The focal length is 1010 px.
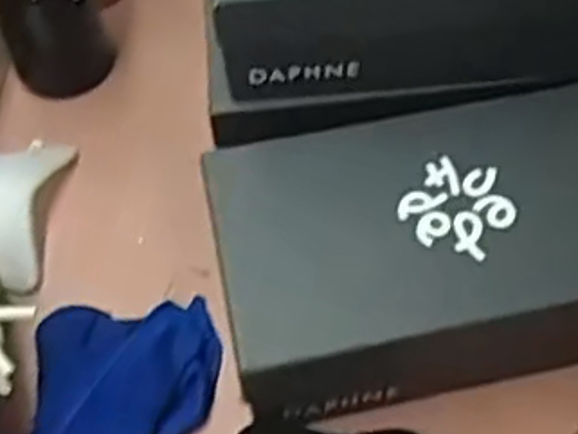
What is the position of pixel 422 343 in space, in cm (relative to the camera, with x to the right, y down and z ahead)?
(7.7, 7.2, 58.9)

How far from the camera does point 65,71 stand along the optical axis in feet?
2.55

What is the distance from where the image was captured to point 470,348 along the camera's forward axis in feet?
1.98

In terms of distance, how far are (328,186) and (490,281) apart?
11.7cm

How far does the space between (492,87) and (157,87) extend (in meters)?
0.30

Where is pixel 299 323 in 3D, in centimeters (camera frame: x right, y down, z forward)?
(0.6, 6.0, 58.2)

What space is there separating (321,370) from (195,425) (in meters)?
0.10

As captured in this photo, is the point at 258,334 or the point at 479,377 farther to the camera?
the point at 479,377

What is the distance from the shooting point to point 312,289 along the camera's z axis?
0.59m

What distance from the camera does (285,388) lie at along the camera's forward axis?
0.60 meters

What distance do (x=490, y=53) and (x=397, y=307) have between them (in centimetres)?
18.7

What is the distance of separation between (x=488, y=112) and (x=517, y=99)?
0.081 feet

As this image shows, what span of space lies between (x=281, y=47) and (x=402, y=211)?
130 mm

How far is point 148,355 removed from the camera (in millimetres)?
654

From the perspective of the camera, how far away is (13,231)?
2.323ft

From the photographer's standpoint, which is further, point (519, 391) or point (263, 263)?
point (519, 391)

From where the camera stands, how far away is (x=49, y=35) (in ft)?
2.46

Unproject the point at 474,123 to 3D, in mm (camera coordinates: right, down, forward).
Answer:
(123, -62, 661)

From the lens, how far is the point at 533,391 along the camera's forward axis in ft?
2.16

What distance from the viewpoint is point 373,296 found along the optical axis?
0.59 metres

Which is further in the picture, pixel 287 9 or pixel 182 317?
pixel 182 317
